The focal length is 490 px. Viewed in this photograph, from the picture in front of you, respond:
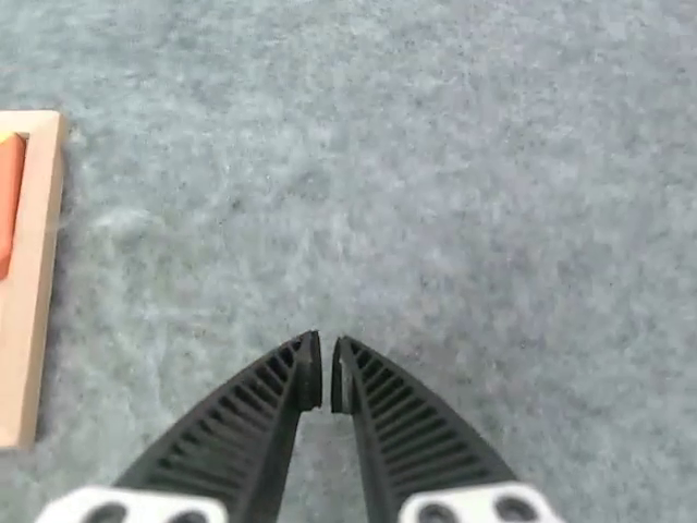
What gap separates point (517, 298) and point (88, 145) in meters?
0.17

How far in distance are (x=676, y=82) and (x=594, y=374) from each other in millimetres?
152

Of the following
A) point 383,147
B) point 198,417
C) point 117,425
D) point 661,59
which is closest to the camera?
point 198,417

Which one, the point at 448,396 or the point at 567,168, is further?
the point at 567,168

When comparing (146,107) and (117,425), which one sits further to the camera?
(146,107)

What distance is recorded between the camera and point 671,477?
16.4 cm

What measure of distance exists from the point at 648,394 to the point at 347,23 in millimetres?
194

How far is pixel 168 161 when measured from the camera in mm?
189

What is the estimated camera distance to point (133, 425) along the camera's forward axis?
0.15 metres

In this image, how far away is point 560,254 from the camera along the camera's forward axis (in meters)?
0.19

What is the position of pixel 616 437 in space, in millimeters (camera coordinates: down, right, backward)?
(61, 92, -167)

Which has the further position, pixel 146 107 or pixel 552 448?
pixel 146 107

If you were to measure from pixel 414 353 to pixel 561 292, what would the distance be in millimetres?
62

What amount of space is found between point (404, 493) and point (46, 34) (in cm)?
22.4

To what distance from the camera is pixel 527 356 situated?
0.575 feet

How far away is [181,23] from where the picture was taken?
0.705ft

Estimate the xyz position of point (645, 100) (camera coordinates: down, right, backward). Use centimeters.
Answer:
(-7.0, 13.8, -22.6)

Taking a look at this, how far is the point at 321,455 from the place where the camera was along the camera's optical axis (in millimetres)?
155

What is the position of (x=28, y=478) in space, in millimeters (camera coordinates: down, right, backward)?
(65, -92, -144)

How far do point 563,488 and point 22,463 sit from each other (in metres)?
0.17

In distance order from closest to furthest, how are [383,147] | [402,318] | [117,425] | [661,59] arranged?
[117,425] < [402,318] < [383,147] < [661,59]

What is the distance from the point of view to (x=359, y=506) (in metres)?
0.15

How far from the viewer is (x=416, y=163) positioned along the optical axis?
0.20 meters
